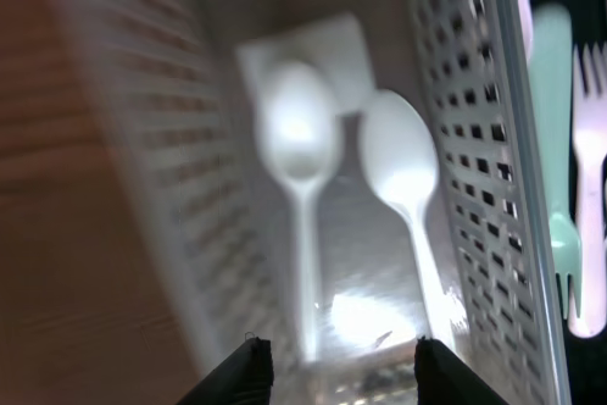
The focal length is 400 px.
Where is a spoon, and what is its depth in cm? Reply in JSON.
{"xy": [299, 122], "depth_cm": 20.7}
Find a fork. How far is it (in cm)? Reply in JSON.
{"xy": [599, 107], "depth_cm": 20.2}
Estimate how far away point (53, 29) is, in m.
0.195
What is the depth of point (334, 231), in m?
0.223
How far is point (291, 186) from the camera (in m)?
0.216
